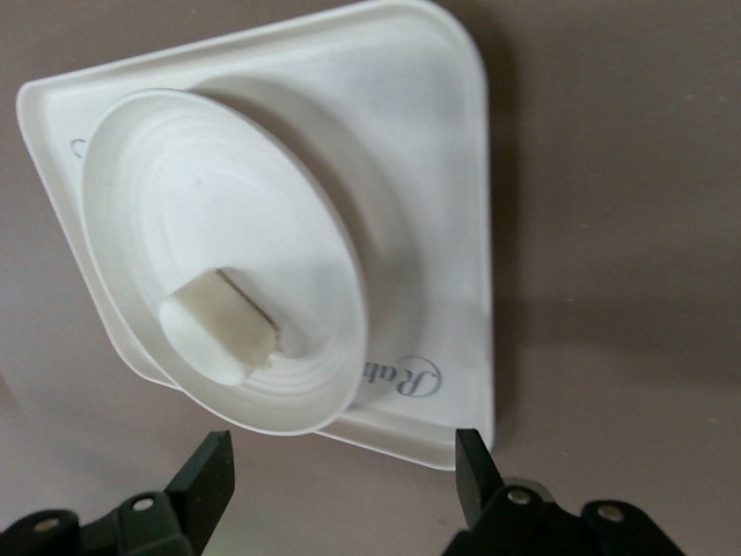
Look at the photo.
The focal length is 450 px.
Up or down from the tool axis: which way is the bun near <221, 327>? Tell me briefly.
Shift up.
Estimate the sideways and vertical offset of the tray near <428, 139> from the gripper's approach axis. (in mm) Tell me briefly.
Move 33mm to the right and 113mm up.
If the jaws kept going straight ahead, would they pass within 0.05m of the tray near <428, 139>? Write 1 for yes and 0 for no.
0
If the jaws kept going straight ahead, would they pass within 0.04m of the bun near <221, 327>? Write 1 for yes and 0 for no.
0
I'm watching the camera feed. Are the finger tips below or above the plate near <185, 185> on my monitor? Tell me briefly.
In the picture, the finger tips are below the plate near <185, 185>.
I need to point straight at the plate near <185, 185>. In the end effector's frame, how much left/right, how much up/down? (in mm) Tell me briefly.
You'd move 95mm to the left and 102mm up.
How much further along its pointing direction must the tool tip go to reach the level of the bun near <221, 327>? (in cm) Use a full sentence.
The gripper's remaining advance to be level with the bun near <221, 327> is 8.4cm.
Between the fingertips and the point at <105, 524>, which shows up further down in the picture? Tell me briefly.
In the picture, the point at <105, 524> appears further down.
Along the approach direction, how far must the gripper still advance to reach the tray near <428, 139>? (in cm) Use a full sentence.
The along-axis distance from the fingertips to the tray near <428, 139> works out to 2.8cm.
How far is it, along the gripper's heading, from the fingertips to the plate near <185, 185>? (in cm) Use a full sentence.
The fingertips would draw even with the plate near <185, 185> after a forward move of 10.2cm.
